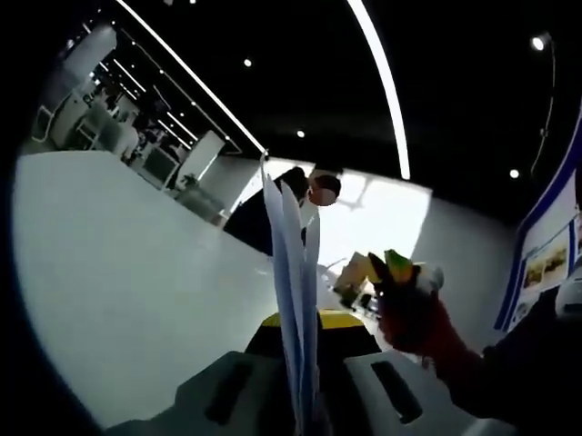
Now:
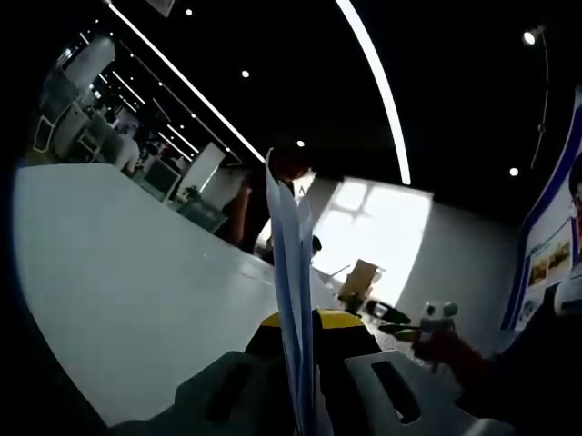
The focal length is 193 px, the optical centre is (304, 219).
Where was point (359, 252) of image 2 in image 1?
[356, 243]
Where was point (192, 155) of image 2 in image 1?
[191, 143]
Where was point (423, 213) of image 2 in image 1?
[421, 208]
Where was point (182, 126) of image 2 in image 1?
[182, 114]
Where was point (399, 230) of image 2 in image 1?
[397, 224]
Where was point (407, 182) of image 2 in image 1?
[407, 176]
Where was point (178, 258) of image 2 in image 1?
[173, 245]
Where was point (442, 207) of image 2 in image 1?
[441, 203]
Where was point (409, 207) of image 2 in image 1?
[407, 202]
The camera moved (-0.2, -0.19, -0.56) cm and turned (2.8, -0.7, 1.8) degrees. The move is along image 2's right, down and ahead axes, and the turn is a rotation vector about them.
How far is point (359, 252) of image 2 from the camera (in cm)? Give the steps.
Same point in image 1: (356, 243)
Lens distortion: small
Corrected for the turn = (356, 243) rotated by (-2.8, 0.7, -1.8) degrees = (360, 251)
Shift in x = 360 - 359 = 1 px, too small to triangulate
Estimated depth ≈ 267.8 cm
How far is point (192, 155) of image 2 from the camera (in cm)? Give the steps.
Same point in image 1: (191, 143)
Lens distortion: too large to triangulate
Estimated depth ≈ 510.4 cm
